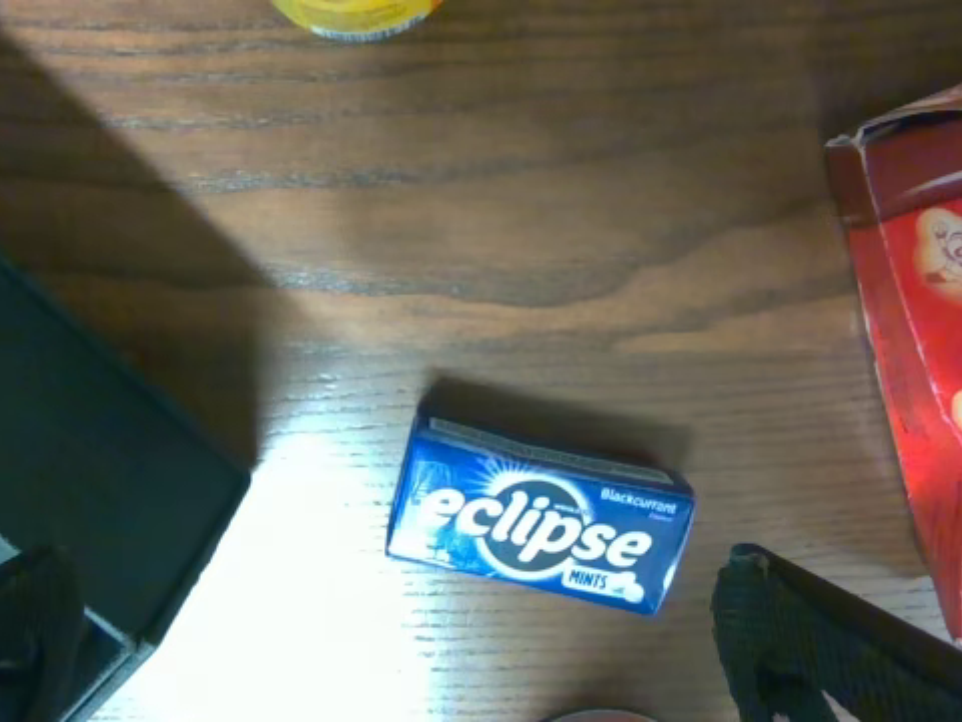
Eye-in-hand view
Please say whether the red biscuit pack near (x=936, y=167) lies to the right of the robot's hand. yes
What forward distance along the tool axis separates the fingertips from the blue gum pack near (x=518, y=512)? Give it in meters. about 0.067 meters
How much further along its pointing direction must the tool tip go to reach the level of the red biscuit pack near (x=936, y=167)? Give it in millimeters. about 69 millimeters
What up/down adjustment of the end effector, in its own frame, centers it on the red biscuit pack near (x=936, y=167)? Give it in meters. 0.051 meters up
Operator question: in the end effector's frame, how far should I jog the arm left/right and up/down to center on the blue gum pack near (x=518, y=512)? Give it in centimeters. 3.2 centimeters to the right and 3.7 centimeters down
